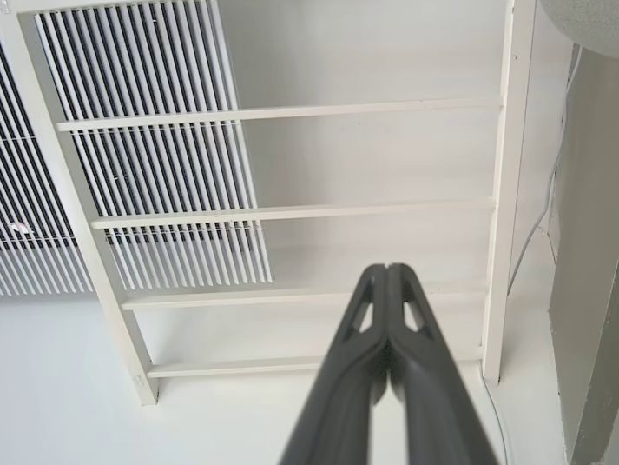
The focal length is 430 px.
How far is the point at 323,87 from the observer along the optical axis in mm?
932

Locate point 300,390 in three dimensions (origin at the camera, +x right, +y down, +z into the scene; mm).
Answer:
(-16, 390, 1058)

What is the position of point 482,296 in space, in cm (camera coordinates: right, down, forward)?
(44.7, 16.6, 104.3)

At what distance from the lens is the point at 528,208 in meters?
1.007

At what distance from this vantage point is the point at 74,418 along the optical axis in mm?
1133

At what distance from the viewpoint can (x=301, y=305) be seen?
110.8 cm

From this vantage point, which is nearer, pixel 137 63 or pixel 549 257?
pixel 137 63

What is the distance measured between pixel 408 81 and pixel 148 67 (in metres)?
0.507

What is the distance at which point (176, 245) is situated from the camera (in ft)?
3.183

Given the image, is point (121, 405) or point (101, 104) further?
point (121, 405)

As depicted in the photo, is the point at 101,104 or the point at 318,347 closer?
the point at 101,104

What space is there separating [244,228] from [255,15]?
0.423 metres

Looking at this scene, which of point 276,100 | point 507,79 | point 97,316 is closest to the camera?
point 507,79

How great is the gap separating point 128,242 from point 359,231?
527 mm

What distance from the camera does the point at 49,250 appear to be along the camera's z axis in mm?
1202

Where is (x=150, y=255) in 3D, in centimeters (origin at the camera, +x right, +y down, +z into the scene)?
(-33.7, 5.0, 98.8)

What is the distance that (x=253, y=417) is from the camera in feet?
3.467

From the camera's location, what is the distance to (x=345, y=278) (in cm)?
114.9

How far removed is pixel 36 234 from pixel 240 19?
0.760 metres

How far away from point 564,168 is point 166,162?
848 mm

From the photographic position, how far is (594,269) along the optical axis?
759mm

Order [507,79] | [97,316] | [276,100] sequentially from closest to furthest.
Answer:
[507,79], [276,100], [97,316]

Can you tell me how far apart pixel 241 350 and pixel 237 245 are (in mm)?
296
